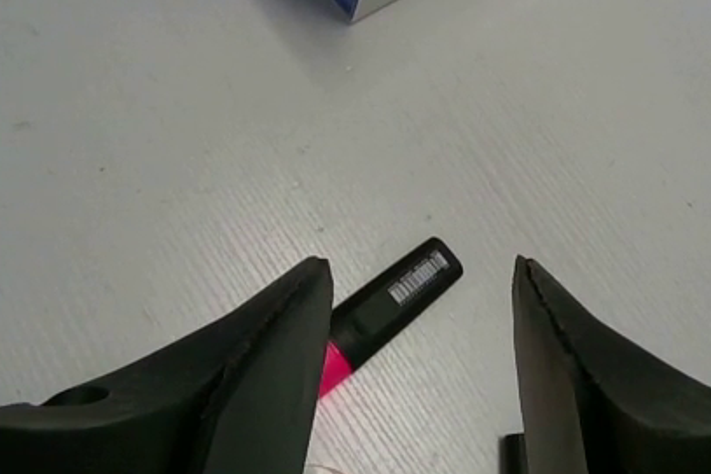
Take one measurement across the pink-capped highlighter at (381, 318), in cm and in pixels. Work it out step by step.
Physical size: about 2.6 cm
Edge pixels: (357, 291), (395, 334)
Apparent size = sqrt((395 - 357)^2 + (334 - 291)^2) = 57 px
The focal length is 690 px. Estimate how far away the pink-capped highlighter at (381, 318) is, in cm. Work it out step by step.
Depth = focal length * physical size / apparent size = 690 * 2.6 / 57 = 31.5 cm
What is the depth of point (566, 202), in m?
0.372
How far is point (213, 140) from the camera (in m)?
0.326
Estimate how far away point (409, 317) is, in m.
0.313
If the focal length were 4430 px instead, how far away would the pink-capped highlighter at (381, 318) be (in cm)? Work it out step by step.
Depth = focal length * physical size / apparent size = 4430 * 2.6 / 57 = 202.1 cm
